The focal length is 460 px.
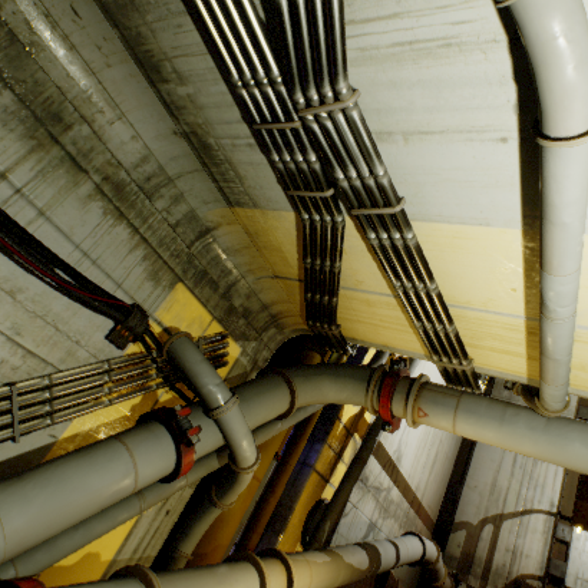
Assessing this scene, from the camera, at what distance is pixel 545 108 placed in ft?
6.63

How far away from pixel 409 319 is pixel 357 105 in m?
2.46

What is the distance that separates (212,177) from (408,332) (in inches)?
98.6

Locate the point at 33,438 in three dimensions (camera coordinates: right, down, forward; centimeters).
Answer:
(-201, 113, 384)

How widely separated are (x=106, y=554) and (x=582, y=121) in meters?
5.16

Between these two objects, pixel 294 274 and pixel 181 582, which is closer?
pixel 181 582

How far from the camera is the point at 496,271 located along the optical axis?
3416mm

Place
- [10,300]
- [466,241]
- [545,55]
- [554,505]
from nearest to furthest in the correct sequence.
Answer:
[545,55] < [466,241] < [10,300] < [554,505]

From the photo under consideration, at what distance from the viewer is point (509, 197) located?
2816 mm

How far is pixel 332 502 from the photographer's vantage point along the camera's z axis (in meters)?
7.53

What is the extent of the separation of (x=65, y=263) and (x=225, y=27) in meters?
2.11

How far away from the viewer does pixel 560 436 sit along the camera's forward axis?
4.25 metres

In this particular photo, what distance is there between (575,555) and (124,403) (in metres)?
14.4

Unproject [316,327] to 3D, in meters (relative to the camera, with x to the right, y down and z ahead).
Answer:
(0.30, 0.41, 5.56)

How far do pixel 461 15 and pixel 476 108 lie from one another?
0.50m

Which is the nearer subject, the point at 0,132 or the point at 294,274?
the point at 0,132

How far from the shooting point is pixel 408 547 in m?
8.51

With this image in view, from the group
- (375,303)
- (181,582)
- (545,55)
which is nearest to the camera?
(545,55)

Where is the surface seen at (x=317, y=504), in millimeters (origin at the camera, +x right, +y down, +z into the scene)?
(441, 3545, 7705)

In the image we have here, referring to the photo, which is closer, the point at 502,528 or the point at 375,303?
the point at 375,303

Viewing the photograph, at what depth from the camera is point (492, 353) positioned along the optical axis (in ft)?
14.3

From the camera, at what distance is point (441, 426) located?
16.4 ft

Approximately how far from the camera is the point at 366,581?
1021 cm
